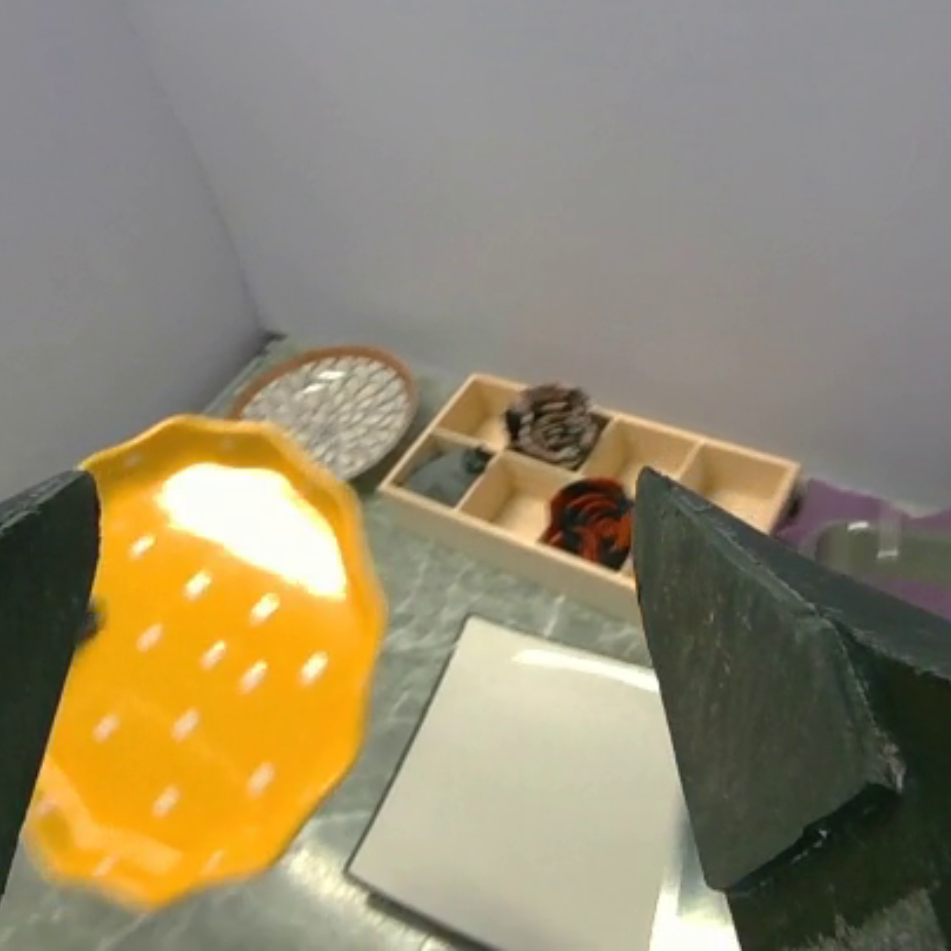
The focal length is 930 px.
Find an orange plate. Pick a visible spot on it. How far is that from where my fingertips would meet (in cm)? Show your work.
Where the fingertips would meet: pixel (359, 497), depth ≈ 14.9 cm
Orange plate: pixel (201, 669), depth ≈ 39.9 cm
Ahead = object depth - fingertip depth = 39.9 - 14.9 = 25.0 cm
Right of the fingertips ≈ -7.7 cm
Down from the fingertips ≈ 10.6 cm
Total distance = sqrt(ahead^2 + right^2 + down^2) = sqrt(25.0^2 + (-7.7)^2 + 10.6^2) = 28.2 cm
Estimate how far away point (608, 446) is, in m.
0.80
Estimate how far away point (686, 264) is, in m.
0.71
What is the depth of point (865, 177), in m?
0.58
